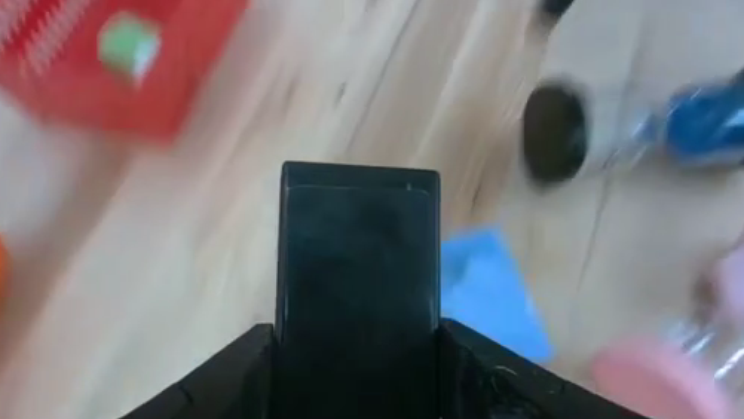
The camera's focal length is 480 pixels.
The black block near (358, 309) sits 1.3 cm from the gripper's fingertips.
